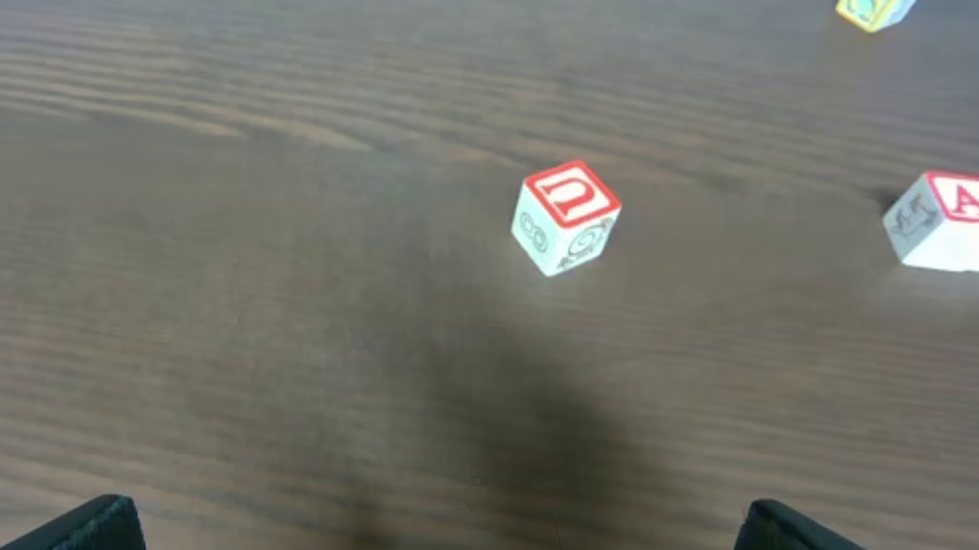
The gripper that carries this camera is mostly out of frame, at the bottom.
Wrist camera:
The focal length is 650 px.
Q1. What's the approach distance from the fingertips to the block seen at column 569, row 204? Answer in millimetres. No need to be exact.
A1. Estimated 177 mm.

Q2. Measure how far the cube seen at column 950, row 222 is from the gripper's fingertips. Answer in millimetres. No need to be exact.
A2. The cube seen at column 950, row 222 is 287 mm away.

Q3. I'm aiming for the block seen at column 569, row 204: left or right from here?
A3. I'm going with right.

